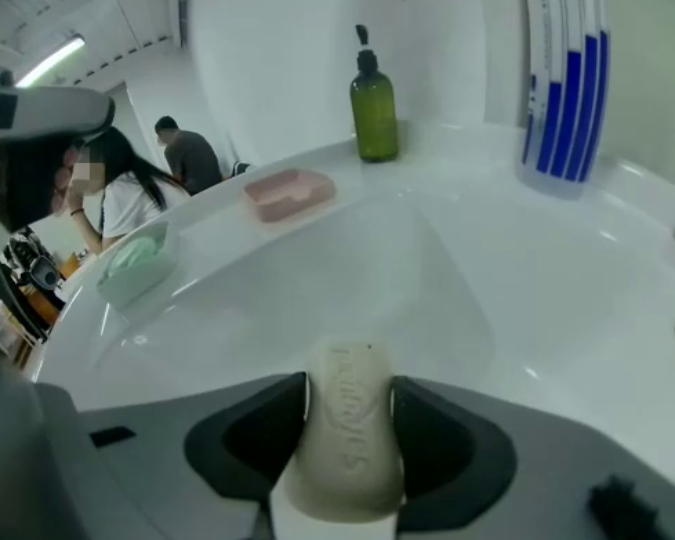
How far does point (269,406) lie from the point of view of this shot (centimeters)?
6.8 centimeters
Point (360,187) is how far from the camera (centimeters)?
22.2 centimeters
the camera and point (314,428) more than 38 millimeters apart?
Yes
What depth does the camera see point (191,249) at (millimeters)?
185 millimeters
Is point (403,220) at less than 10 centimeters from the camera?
No
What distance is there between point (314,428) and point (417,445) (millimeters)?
47 millimeters
